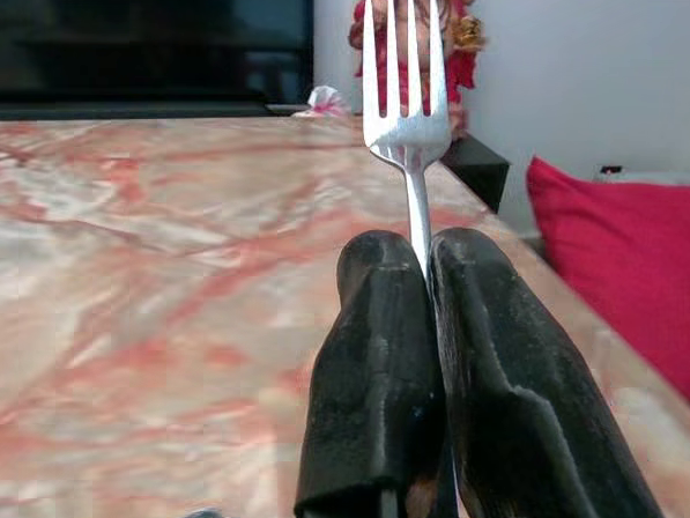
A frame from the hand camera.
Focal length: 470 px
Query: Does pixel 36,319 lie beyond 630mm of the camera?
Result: no
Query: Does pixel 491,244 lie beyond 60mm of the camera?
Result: yes
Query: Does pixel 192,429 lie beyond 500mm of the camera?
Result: no
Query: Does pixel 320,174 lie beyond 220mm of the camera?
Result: yes
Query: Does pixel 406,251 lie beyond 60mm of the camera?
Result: yes
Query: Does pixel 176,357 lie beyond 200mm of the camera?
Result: yes
